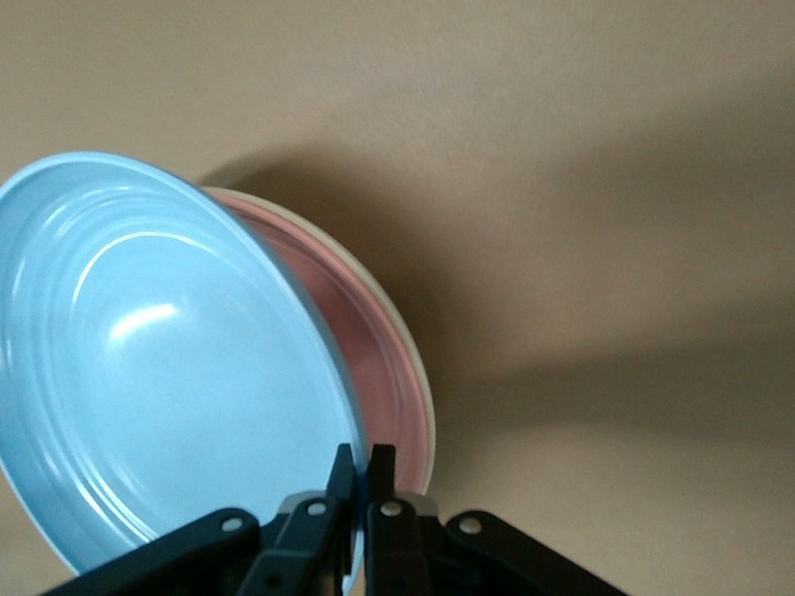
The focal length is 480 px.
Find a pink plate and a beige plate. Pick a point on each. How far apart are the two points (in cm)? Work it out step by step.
Pink plate: at (367, 329), depth ≈ 18.2 cm
Beige plate: at (417, 373), depth ≈ 17.6 cm
Offset across the image ≈ 2.5 cm
Depth offset = 18.2 − 17.6 = 0.6 cm
Distance = √(offset across the image² + depth offset²) = √(2.5² + 0.6²) = 2.6 cm
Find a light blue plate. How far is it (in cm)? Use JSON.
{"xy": [162, 360], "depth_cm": 19.5}
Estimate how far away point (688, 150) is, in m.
0.157
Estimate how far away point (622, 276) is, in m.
0.177
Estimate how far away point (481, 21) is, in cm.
16.7
